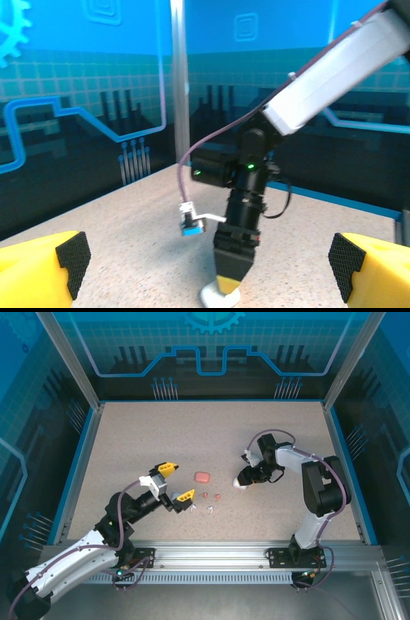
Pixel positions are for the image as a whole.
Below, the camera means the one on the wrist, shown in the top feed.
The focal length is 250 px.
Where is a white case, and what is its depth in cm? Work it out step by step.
Position in the image: (218, 296)
Edge pixels: (200, 294), (239, 294)
Size in pixels = 239 - 200 = 39 px
Real size ≈ 6.2 cm
Distance from the camera = focal length * real size / size in pixels = 250 * 6.2 / 39 = 39.7 cm
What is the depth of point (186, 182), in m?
0.819
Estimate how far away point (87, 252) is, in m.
0.091
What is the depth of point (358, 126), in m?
0.650
